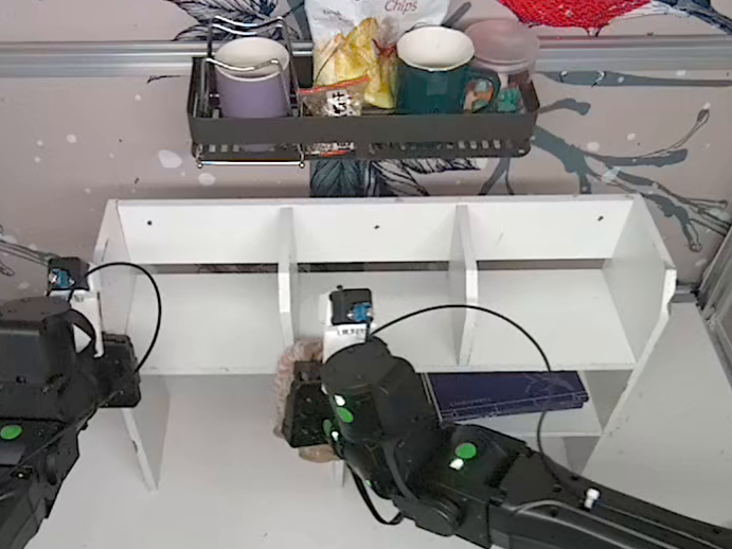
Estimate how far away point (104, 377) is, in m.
0.72
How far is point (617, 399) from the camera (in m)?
0.88
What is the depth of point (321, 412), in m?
0.68
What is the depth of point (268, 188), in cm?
116.2
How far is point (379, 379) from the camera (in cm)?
56.3
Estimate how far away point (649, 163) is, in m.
1.12
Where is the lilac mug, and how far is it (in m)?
(253, 71), 0.808 m
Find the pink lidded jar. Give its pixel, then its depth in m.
(506, 47), 0.860 m
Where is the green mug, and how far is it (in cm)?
(434, 70), 81.1 cm
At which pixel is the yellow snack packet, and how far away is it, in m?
(356, 67), 0.862 m
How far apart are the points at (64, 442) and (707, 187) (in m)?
1.03
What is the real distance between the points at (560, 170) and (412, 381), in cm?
70.6
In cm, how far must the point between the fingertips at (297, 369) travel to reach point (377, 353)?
20.8
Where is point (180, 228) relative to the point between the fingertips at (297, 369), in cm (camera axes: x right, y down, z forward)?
-12.9, -15.5, 6.3
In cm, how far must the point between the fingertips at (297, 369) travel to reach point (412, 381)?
22.9
